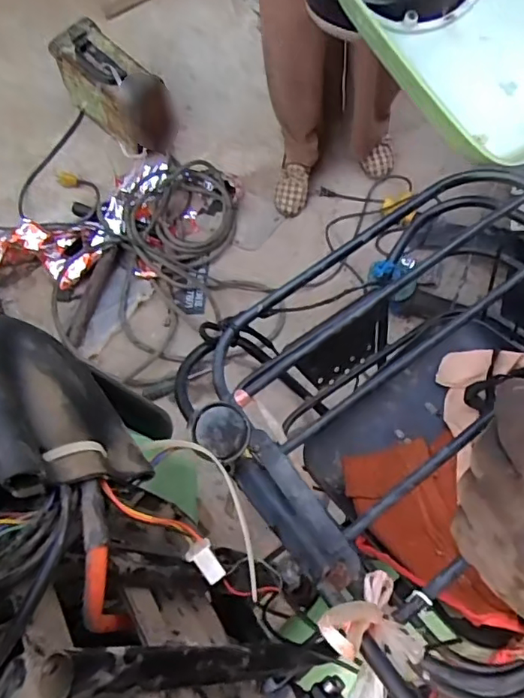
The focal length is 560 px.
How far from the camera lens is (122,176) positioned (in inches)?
55.33

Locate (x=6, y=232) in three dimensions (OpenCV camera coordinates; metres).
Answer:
(-0.630, -0.288, 1.379)

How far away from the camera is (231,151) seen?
4.875ft

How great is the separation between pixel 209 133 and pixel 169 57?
27.2 centimetres

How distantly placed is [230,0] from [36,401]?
1782mm

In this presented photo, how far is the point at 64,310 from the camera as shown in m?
1.35

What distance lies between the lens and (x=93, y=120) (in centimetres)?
148.9

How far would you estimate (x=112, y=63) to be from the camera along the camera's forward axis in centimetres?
132.1

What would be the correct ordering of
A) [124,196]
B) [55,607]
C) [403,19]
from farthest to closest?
[124,196], [403,19], [55,607]

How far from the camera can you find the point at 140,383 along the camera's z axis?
47.27 inches

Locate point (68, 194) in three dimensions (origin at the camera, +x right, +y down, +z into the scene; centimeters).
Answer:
(-48.8, -38.9, 141.1)

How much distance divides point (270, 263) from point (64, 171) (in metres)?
0.59

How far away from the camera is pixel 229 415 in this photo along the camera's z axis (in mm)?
333

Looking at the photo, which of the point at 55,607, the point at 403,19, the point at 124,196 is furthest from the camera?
the point at 124,196

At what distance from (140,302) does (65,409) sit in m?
1.05

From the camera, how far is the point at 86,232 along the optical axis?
1.36 metres

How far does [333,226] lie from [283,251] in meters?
0.14

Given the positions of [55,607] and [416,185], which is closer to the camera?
[55,607]

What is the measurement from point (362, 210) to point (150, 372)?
67.6 centimetres

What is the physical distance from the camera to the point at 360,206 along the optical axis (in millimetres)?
1436

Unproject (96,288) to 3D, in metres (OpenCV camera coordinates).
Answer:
(-0.388, -0.142, 1.312)

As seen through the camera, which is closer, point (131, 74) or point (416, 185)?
point (131, 74)

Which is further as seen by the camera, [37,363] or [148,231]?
[148,231]
